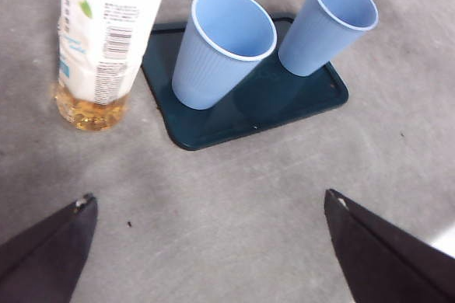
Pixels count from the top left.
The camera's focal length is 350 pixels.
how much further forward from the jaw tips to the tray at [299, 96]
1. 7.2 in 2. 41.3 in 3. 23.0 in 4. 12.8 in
4.
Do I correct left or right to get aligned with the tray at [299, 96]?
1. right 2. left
1.
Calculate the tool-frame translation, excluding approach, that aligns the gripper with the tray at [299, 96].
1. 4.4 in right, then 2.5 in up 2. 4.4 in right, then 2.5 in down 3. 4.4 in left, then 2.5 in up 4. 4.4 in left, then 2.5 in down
2.
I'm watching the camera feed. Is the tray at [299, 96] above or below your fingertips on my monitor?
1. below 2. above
2.
